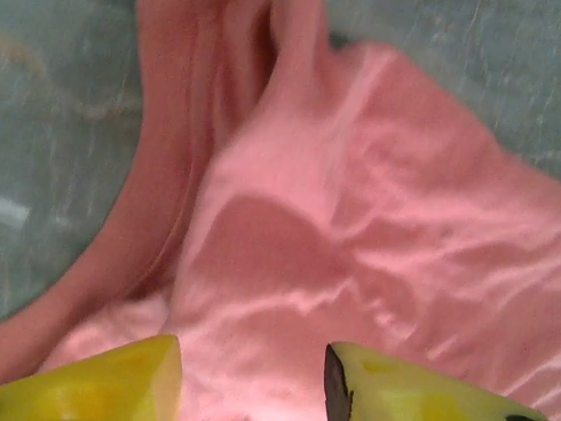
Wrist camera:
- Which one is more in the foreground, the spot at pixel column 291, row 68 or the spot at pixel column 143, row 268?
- Pretty sure it's the spot at pixel column 291, row 68.
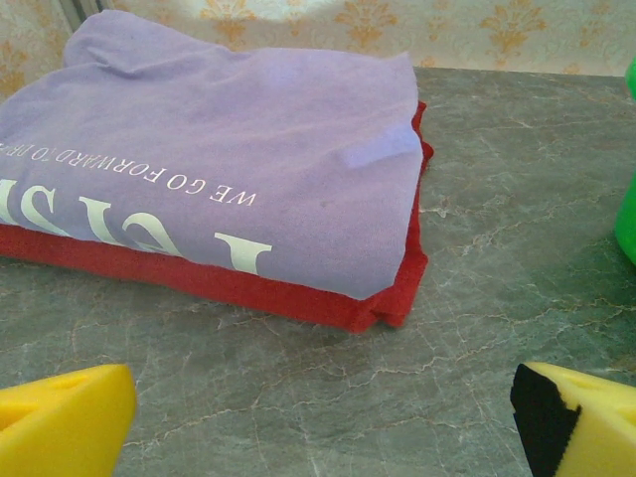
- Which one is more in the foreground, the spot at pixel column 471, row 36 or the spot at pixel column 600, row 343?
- Pretty sure it's the spot at pixel column 600, row 343.
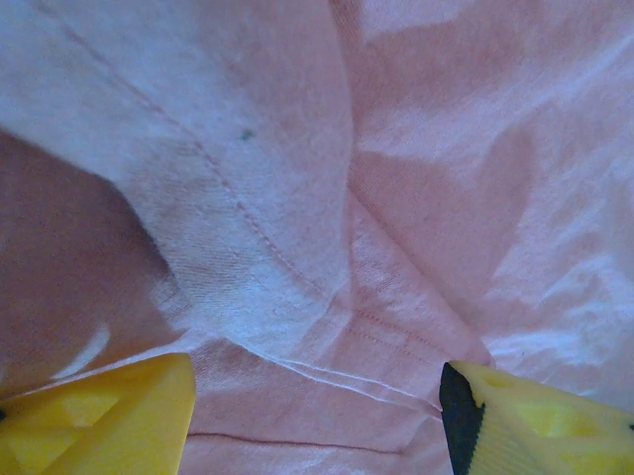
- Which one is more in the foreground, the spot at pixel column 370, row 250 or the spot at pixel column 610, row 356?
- Pretty sure it's the spot at pixel column 370, row 250.
